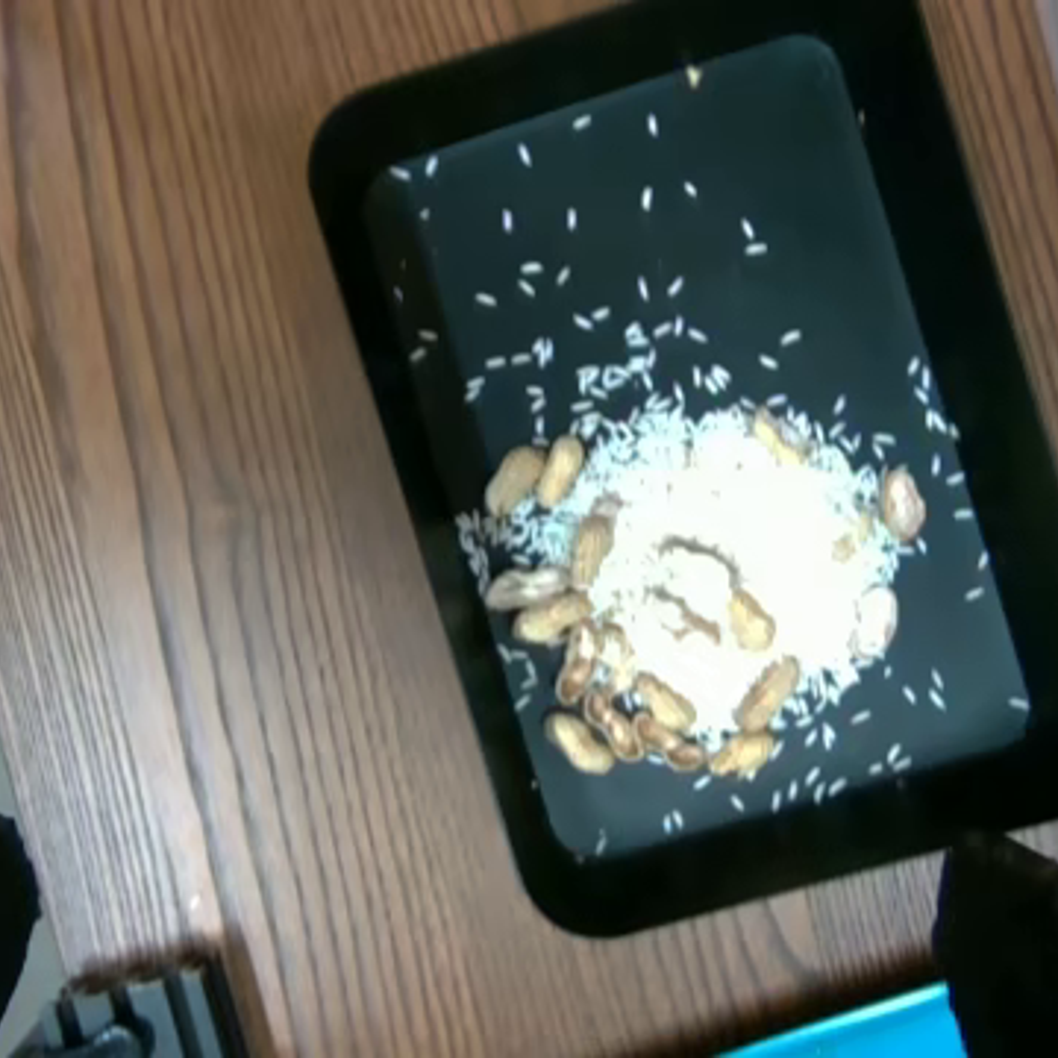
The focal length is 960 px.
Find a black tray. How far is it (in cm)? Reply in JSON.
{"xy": [1024, 765], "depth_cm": 31.5}
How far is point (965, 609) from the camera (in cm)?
31.8
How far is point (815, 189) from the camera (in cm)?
31.7
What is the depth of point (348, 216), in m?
0.322
